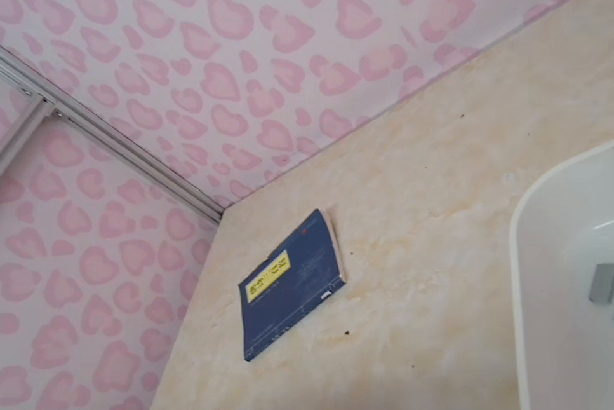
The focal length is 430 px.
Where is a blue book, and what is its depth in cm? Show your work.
Pixel: (293, 282)
Endpoints: (243, 330), (335, 241)
Size in pixels = sqrt((335 - 243)^2 + (330 - 241)^2) = 128 px
Physical size: about 18.3 cm
Depth = focal length * physical size / size in pixels = 430 * 18.3 / 128 = 61.5 cm
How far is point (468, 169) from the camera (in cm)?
46.8
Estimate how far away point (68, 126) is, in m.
0.85
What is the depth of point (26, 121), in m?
0.78
